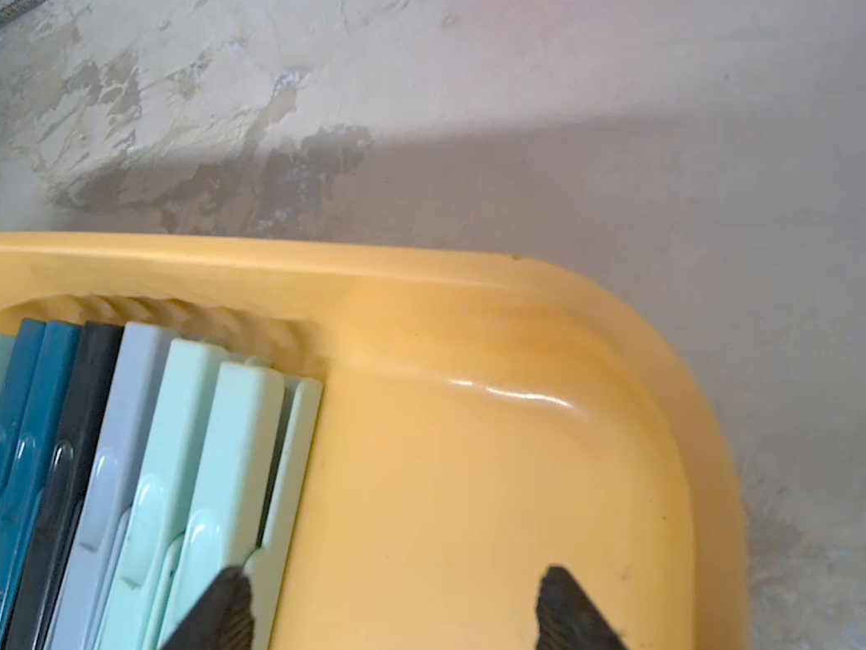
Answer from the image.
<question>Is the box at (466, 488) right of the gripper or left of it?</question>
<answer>Right</answer>
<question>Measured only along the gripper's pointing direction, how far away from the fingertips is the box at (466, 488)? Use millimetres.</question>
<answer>79mm</answer>
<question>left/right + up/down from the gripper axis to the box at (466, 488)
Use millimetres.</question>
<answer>24mm right; 51mm down</answer>
